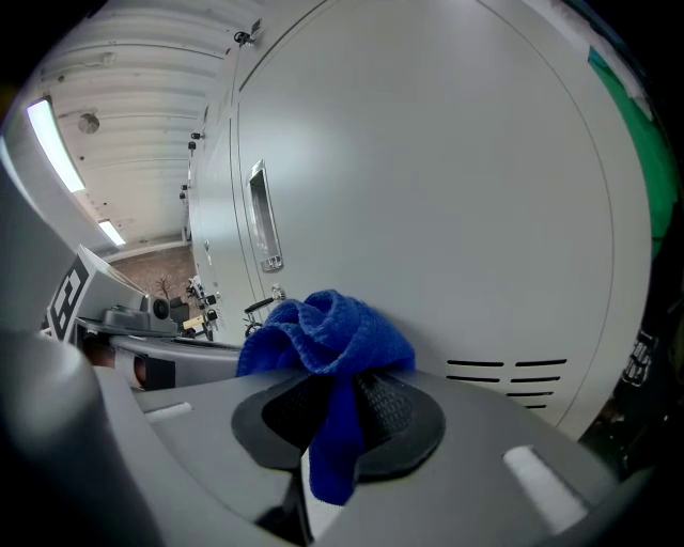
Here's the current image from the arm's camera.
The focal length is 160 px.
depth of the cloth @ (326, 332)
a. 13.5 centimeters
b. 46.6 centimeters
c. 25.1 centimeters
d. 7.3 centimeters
d
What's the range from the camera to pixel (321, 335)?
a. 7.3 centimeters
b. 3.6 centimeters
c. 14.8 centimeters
a
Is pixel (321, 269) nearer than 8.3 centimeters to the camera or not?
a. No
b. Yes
a
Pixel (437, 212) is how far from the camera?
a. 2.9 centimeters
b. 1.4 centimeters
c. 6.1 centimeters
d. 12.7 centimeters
c
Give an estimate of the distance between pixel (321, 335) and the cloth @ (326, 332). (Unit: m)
0.003 meters
